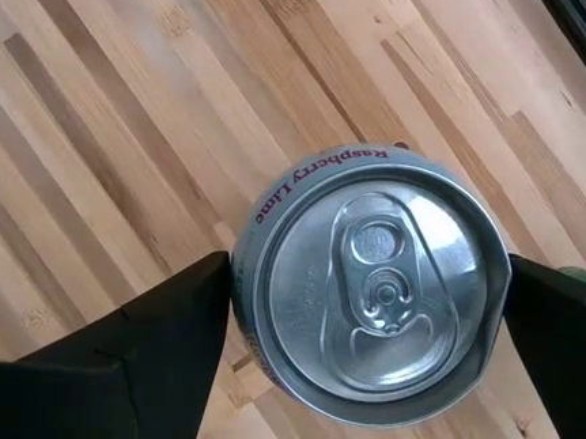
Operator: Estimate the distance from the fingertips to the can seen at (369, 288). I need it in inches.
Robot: Roughly 0.6 in.
